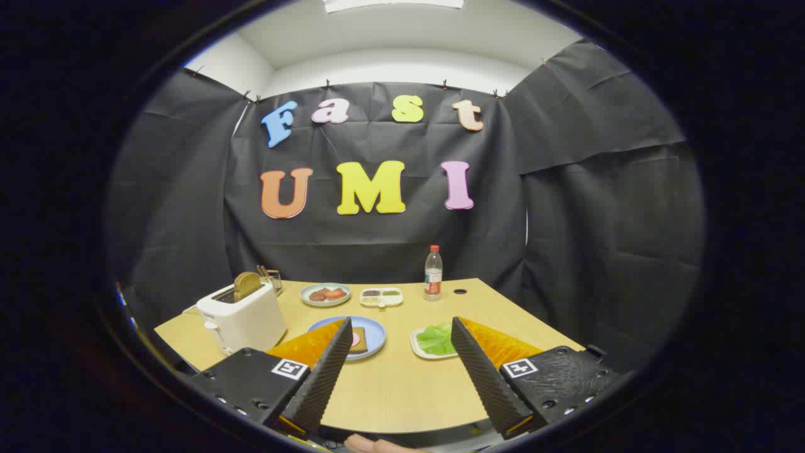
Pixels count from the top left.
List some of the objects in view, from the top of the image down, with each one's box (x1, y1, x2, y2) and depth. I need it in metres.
- yellow letter M: [336, 160, 406, 215]; 1.045 m
- orange letter U: [260, 168, 313, 218]; 0.928 m
- plastic bottle: [424, 245, 443, 301]; 0.696 m
- bread slice: [233, 272, 262, 302]; 0.326 m
- blue plate: [308, 316, 386, 361]; 0.460 m
- green lettuce: [416, 322, 456, 355]; 0.429 m

